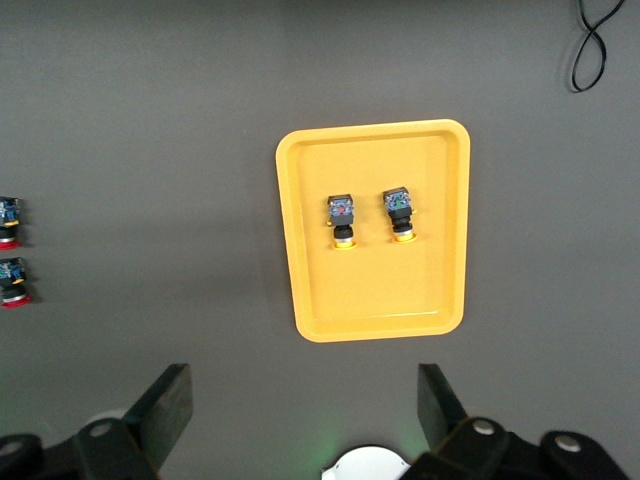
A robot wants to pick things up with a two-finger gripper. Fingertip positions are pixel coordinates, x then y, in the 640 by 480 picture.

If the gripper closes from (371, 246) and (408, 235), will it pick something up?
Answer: No

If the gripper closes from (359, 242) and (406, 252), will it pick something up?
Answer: No

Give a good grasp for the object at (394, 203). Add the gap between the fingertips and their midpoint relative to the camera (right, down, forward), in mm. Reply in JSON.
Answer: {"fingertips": [[381, 217], [419, 207]], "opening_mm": 58, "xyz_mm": [116, -43, 579]}

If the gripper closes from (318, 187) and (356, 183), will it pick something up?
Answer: No

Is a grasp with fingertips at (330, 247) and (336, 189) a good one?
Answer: Yes

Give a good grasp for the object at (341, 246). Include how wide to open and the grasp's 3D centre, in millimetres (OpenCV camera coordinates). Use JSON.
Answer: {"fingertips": [[321, 222], [358, 218]], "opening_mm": 56, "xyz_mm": [26, -32, 584]}

